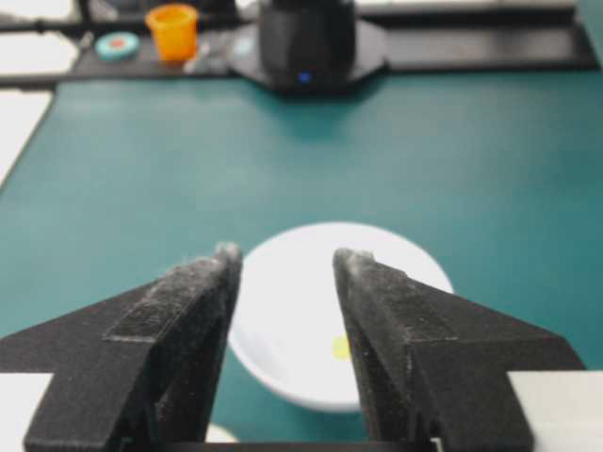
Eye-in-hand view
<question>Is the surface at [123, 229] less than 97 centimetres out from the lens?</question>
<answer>yes</answer>
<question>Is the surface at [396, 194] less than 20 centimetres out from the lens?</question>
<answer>no</answer>
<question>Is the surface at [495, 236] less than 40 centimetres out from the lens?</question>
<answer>no</answer>
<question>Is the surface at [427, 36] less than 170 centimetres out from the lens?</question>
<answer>yes</answer>
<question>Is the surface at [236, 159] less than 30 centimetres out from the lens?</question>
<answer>no</answer>
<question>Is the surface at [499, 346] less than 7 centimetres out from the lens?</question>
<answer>no</answer>
